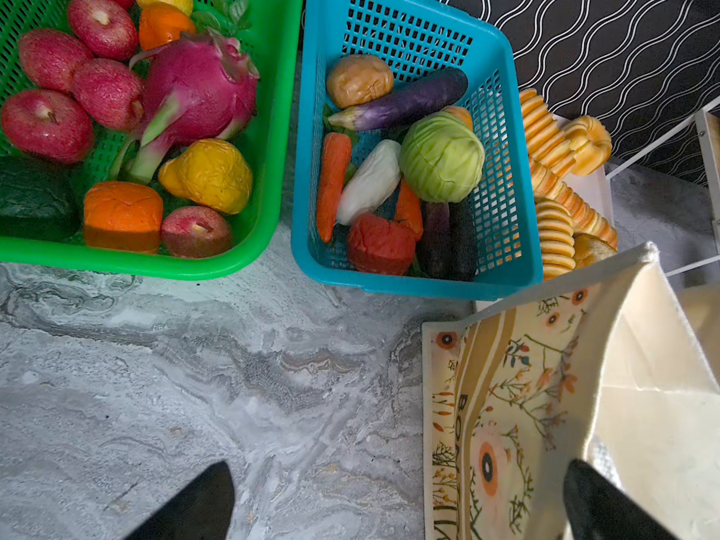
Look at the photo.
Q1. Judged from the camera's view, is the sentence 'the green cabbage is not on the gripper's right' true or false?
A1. False.

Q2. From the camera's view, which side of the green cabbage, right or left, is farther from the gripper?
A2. Right.

